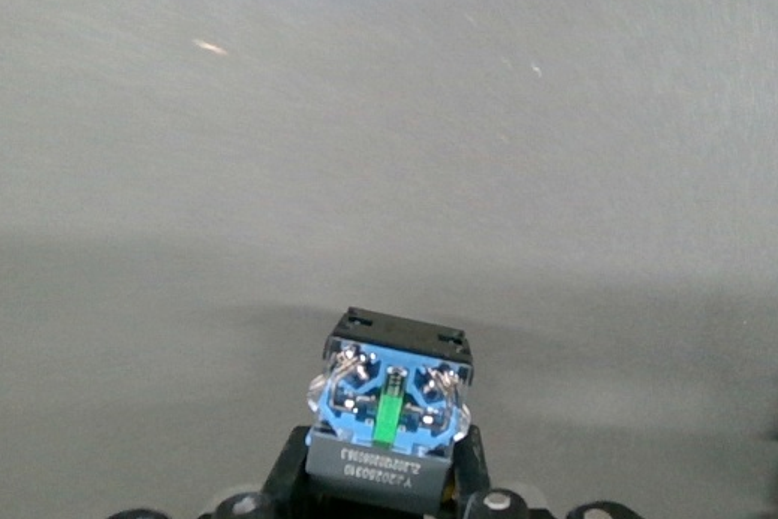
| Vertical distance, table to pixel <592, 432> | 0.000 m |
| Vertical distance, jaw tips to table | 0.047 m |
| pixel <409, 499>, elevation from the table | 0.077 m |
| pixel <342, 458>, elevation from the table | 0.074 m |
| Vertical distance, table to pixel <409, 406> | 0.071 m |
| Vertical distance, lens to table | 0.197 m |
